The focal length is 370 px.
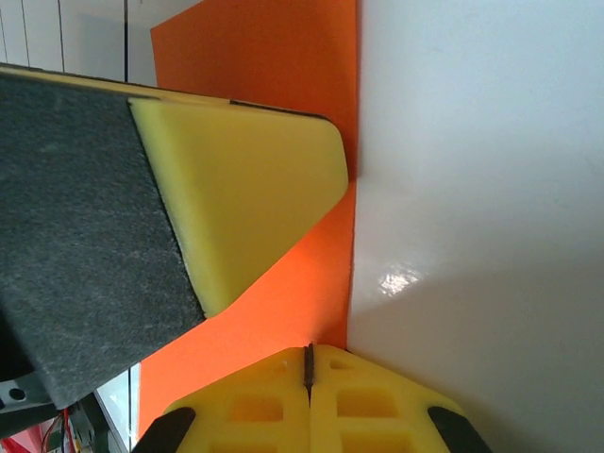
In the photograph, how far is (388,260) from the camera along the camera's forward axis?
0.078m

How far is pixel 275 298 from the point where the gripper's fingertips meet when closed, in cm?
2.3

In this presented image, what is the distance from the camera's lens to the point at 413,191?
0.234 feet

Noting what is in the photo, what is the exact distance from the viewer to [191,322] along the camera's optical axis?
6.2 cm

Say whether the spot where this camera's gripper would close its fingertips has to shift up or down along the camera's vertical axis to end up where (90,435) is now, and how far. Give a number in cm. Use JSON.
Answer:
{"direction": "down", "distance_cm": 13.4}

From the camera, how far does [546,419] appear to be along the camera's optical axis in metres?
0.061

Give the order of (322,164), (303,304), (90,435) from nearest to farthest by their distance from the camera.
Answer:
(322,164) < (303,304) < (90,435)

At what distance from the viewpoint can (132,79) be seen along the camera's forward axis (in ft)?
0.510

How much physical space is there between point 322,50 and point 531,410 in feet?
0.263

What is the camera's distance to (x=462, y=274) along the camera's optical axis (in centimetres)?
6.7

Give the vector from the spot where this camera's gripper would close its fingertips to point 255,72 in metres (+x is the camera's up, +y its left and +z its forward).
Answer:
(0.077, 0.014, 0.006)

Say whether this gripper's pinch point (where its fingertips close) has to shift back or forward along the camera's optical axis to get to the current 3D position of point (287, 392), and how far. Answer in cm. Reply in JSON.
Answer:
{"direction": "back", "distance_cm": 2.4}

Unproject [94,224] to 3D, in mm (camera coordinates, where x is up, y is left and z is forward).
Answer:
(1, 30, 54)

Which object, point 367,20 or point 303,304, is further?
point 303,304

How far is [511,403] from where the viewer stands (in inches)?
2.53

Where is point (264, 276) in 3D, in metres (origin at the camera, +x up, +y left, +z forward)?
(-0.013, 0.011, 0.110)

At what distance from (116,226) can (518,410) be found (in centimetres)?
7.2

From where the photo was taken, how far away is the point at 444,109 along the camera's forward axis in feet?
0.212

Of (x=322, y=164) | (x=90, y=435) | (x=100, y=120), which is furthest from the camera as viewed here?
(x=90, y=435)

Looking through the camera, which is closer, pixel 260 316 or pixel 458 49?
pixel 458 49

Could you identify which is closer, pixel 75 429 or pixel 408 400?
pixel 408 400

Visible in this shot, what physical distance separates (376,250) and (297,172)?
0.083ft

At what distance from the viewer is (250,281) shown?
2.48 inches

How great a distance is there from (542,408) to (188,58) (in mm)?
130

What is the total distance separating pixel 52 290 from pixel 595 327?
0.081 meters

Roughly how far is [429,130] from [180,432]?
66mm

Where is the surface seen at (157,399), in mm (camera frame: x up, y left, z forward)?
(-90, 77, 197)
